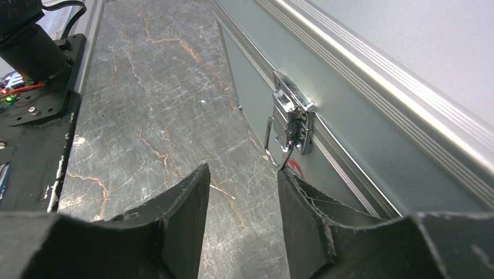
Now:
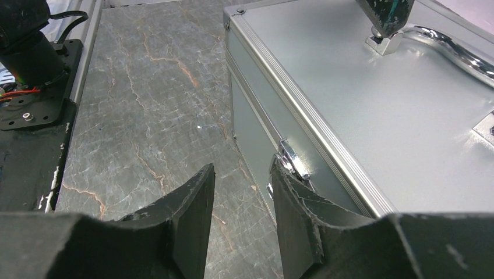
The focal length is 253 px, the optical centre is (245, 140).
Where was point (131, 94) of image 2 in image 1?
[133, 78]
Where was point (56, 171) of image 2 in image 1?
[61, 161]
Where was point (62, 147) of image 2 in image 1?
[66, 137]
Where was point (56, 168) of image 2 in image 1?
[61, 157]
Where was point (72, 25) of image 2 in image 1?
[73, 19]
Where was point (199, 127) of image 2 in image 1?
[203, 101]
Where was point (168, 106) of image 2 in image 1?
[170, 85]
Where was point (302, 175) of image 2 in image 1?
[305, 107]
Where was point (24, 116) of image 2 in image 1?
[29, 110]
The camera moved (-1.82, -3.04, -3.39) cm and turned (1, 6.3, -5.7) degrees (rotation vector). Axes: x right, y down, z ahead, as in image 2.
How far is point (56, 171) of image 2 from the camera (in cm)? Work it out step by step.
Same point in image 1: (61, 161)
Lens distortion: small
Corrected for the turn = (61, 161) rotated by (-1, -6.3, 5.7) degrees = (13, 146)
Parallax in x = 13 - 56 = -43 px
Pixels from centre = 13 - 245 = -232 px
Depth = (focal length * move right - pixels from centre * move ahead) / parallax = (253 * (-1.82) - (-232) * (-3.39)) / (-43) = (-460.46 - 786.48) / (-43) = -1246.94 / (-43) = 29.0 cm
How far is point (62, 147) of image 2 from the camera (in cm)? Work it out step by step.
Same point in image 1: (66, 137)
Lens distortion: small
Corrected for the turn = (66, 137) rotated by (-1, -6.3, 5.7) degrees = (22, 121)
Parallax in x = 22 - 62 = -40 px
Pixels from centre = 22 - 245 = -223 px
Depth = (focal length * move right - pixels from centre * move ahead) / parallax = (253 * (-1.82) - (-223) * (-3.39)) / (-40) = (-460.46 - 755.97) / (-40) = -1216.43 / (-40) = 30.4 cm
